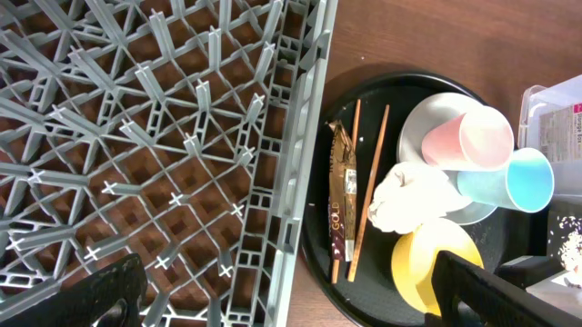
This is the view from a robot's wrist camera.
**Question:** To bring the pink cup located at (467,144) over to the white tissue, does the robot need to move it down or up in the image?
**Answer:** Down

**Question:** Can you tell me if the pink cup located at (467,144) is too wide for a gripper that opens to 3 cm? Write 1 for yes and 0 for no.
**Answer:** 1

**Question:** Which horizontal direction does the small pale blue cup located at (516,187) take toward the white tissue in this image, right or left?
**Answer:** Left

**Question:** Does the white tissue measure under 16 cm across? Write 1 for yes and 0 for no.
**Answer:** 1

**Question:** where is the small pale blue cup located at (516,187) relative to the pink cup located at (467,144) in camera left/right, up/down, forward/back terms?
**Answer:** 7.6 cm right, 5.1 cm down, 2.6 cm forward

